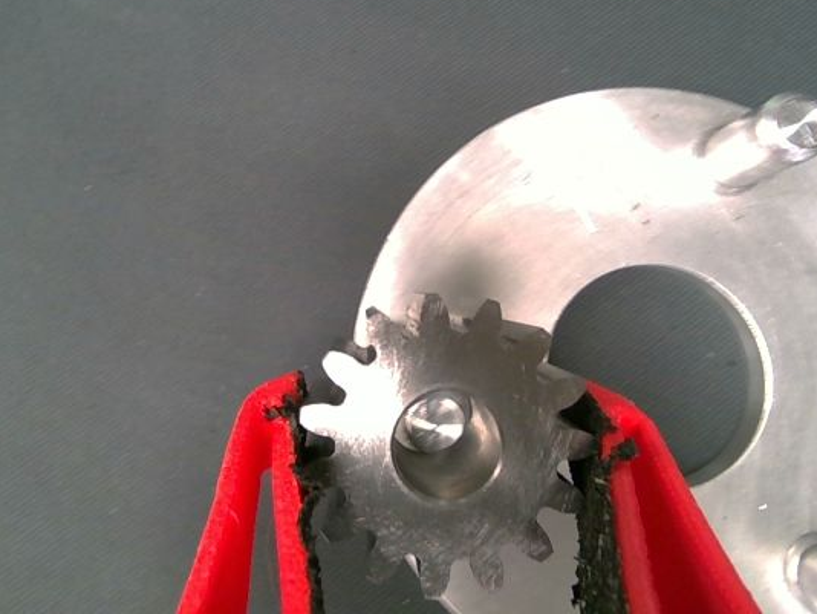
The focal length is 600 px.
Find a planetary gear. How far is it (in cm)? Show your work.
Location: (450, 453)
Opposite edges: (343, 490), (582, 380)
Size in pixels = sqrt((582 - 343)^2 + (490 - 380)^2) = 263 px
Actual size: about 3.6 cm
Distance = focal length * actual size / size in pixels = 600 * 3.6 / 263 = 8.2 cm
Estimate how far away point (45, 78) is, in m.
0.145
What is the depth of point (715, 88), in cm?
14.6
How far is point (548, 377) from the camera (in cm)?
8.1
